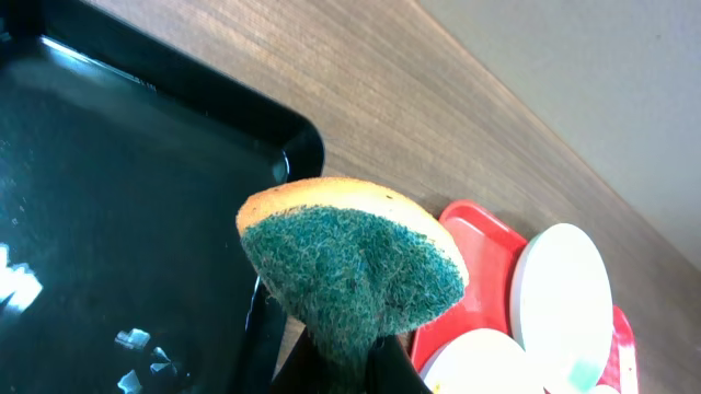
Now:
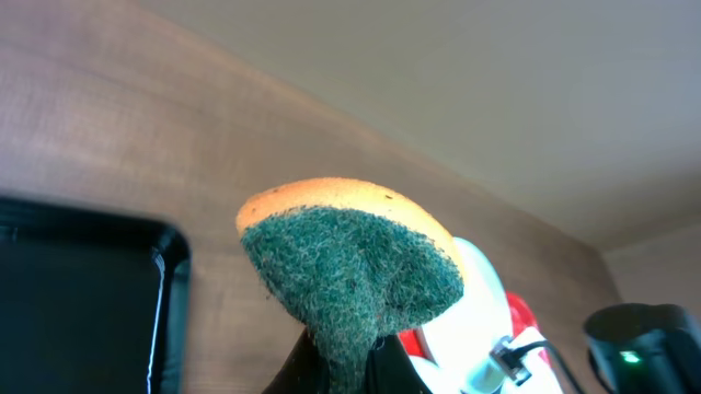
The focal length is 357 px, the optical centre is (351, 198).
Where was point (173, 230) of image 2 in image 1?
[311, 129]
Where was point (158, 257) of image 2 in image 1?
[286, 158]
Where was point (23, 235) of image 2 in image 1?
[179, 101]
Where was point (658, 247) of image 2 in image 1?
out of view
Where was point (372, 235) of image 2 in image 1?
moved
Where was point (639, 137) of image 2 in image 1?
out of view
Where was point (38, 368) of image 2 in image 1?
[175, 226]
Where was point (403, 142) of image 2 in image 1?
[537, 109]
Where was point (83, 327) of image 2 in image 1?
[214, 202]
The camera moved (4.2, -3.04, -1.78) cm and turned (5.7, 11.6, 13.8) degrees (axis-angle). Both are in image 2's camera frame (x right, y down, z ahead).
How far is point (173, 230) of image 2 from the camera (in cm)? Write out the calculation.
In image 1: (311, 129)
Lens distortion: small
With the camera's turn undone = (311, 129) rotated by (-5.7, -11.6, -13.8) degrees = (225, 183)
Parallax in x = 225 − 173 = 52 px
Pixels from centre = 225 − 351 = -126 px
Depth = (focal length × move right − pixels from centre × move ahead) ÷ parallax = (357 × 4.2 − (-126) × (-1.78)) ÷ 52 = (1499.4 − 224.28) ÷ 52 = 1275.12 ÷ 52 = 24.5 cm
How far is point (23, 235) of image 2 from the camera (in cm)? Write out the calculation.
In image 1: (179, 101)
Lens distortion: small
With the camera's turn undone = (179, 101) rotated by (-5.7, -11.6, -13.8) degrees = (66, 185)
Parallax in y = 185 − 235 = -50 px
Pixels from centre = 185 − 198 = -13 px
Depth = (focal length × move down − pixels from centre × move ahead) ÷ parallax = (357 × (-3.04) − (-13) × (-1.78)) ÷ (-50) = (-1085.28 − 23.14) ÷ (-50) = -1108.42 ÷ (-50) = 22.2 cm
